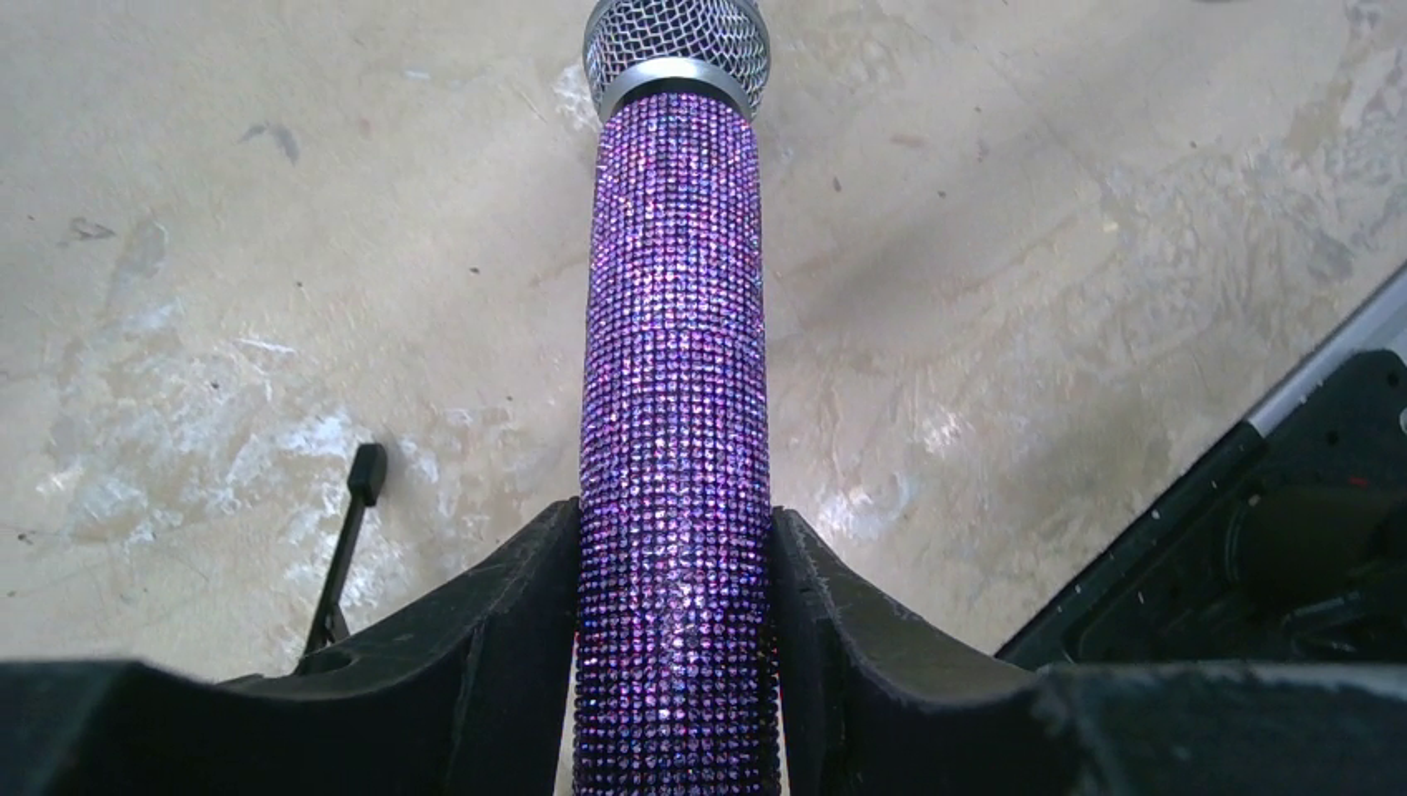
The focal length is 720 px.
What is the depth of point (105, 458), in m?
0.249
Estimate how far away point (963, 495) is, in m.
0.296
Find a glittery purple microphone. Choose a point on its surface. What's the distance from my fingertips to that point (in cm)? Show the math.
Where the fingertips would meet: pixel (676, 521), depth: about 14.8 cm
Glittery purple microphone: pixel (676, 672), depth: about 11.7 cm
Ahead = object depth - fingertip depth = 11.7 - 14.8 = -3.1 cm
Right of the fingertips: about 0.2 cm
Down from the fingertips: about 2.0 cm
Distance = sqrt(ahead^2 + right^2 + down^2) = sqrt((-3.1)^2 + 0.2^2 + 2.0^2) = 3.7 cm
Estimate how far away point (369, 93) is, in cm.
26.3
